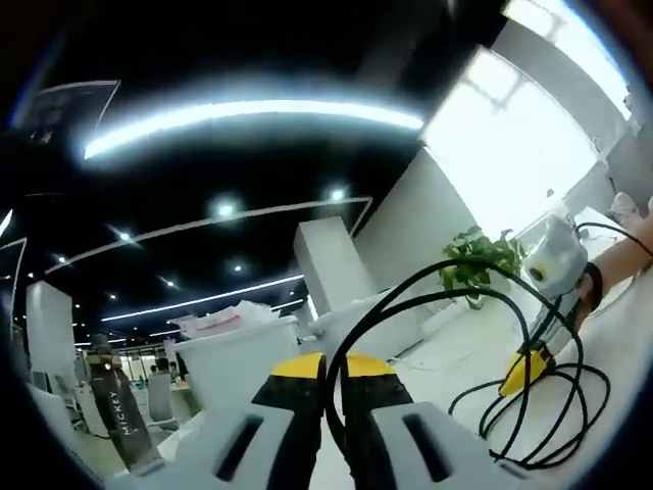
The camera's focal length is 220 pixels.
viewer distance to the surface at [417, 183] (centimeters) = 293.8
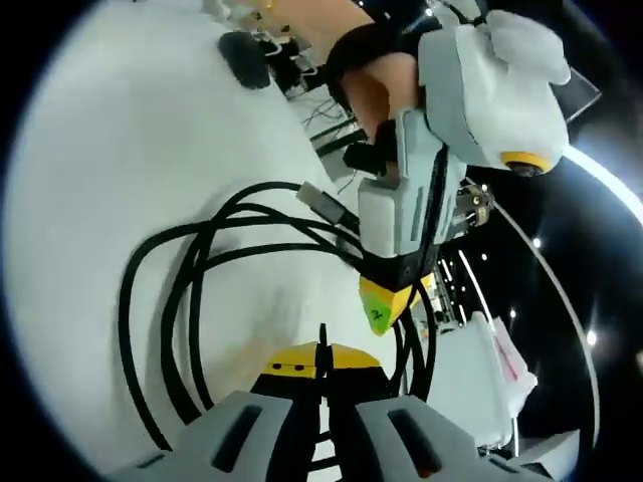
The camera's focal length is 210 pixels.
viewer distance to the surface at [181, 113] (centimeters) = 9.3
